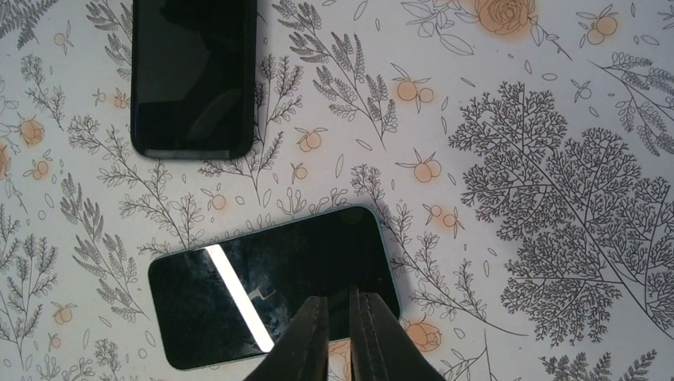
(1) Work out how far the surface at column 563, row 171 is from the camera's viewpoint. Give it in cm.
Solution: 18.1cm
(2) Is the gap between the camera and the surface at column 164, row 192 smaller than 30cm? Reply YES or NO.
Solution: YES
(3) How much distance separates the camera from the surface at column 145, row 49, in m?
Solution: 0.212m
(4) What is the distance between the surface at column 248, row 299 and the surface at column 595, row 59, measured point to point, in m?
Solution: 0.231m
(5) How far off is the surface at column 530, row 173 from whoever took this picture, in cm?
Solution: 18.4cm
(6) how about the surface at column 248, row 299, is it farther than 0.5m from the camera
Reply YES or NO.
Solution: NO
